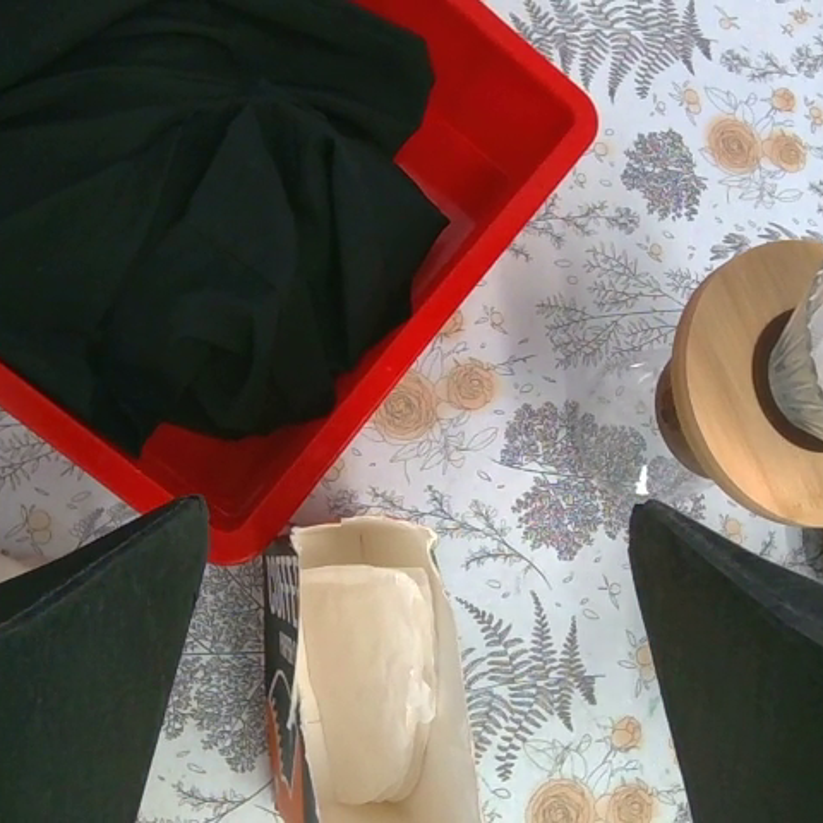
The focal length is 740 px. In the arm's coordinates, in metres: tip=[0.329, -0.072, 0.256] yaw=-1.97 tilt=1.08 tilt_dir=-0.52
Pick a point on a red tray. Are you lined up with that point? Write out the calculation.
Red tray: at (523, 129)
Going straight down, the gripper lands at: (346, 534)
Error right in the image ≈ 0.100 m
Error up in the image ≈ 0.223 m
Image right, in the arm's axes = (cos(yaw), sin(yaw)) = (cos(-1.97), sin(-1.97)) = (-0.389, -0.921)
Image up, in the arm's axes = (-sin(yaw), cos(yaw)) = (0.921, -0.389)
Move = error right · image right + error up · image up = 0.100 · (-0.389, -0.921) + 0.223 · (0.921, -0.389) = (0.166, -0.179) m
Goal = tip + move = (0.329, -0.072) + (0.166, -0.179) = (0.495, -0.251) m
Distance to move = √(0.166² + (-0.179)²) = 0.244 m
Lined up (within 0.02 m)? 0.244 ≥ 0.02, so no
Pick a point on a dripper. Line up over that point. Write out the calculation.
Dripper: at (798, 374)
Going straight down, the gripper lands at: (346, 534)
Error right in the image ≈ 0.152 m
Error up in the image ≈ 0.057 m
Image right, in the arm's axes = (cos(yaw), sin(yaw)) = (cos(-1.97), sin(-1.97)) = (-0.389, -0.921)
Image up, in the arm's axes = (-sin(yaw), cos(yaw)) = (0.921, -0.389)
Move = error right · image right + error up · image up = 0.152 · (-0.389, -0.921) + 0.057 · (0.921, -0.389) = (-0.007, -0.162) m
Goal = tip + move = (0.329, -0.072) + (-0.007, -0.162) = (0.322, -0.234) m
Distance to move = √((-0.007)² + (-0.162)²) = 0.162 m
Lined up before the move (within 0.02 m)? 0.162 ≥ 0.02, so no
